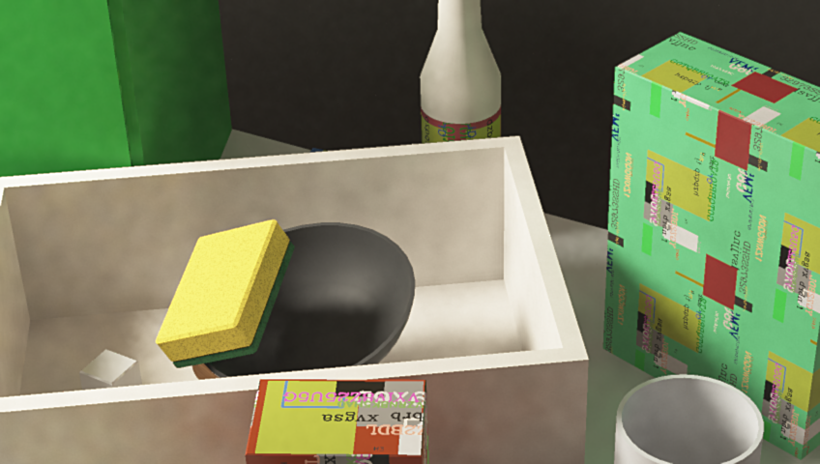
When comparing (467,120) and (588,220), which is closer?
(467,120)

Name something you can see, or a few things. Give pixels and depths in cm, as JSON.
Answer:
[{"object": "sponge", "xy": [225, 295], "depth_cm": 105.9}]

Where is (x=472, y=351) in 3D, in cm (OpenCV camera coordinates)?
(4.4, 8.5, 118.3)

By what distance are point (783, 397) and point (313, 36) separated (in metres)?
0.775

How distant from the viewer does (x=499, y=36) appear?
158.2 centimetres

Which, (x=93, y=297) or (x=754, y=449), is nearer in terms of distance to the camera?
(x=754, y=449)

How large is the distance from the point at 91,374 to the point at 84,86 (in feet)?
0.652

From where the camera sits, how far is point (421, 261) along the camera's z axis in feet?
4.055

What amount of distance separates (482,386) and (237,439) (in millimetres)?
149

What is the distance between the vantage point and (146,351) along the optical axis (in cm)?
119.4

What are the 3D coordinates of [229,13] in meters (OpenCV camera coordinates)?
(-0.188, -0.229, 1.736)

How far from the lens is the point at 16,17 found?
1125mm

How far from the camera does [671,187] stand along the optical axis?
1064 millimetres

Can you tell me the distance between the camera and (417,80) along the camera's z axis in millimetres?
1659

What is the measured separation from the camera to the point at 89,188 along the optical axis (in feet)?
3.842

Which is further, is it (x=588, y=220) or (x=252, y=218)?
(x=588, y=220)

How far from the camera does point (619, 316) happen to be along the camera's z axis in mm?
1156

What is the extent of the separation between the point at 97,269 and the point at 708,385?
45.7cm
